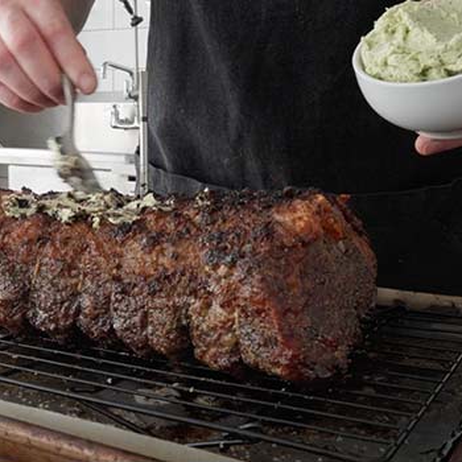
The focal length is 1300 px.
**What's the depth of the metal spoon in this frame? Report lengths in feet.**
Approximately 3.9 ft

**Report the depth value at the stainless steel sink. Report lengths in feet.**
Approximately 9.5 ft

